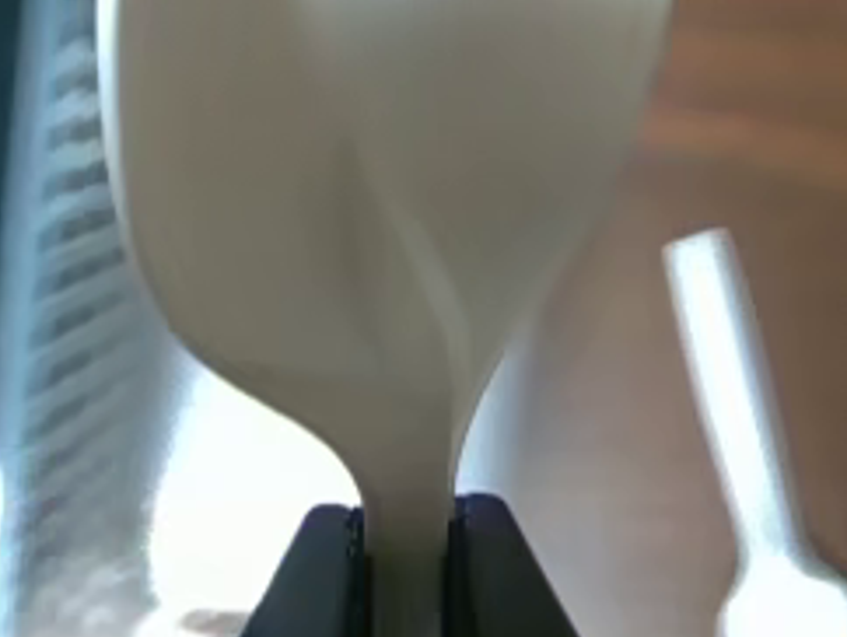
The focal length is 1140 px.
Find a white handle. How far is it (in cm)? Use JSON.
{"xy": [729, 376], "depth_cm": 35.5}
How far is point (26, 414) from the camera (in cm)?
29.2
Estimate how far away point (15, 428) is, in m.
0.288
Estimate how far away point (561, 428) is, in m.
0.362
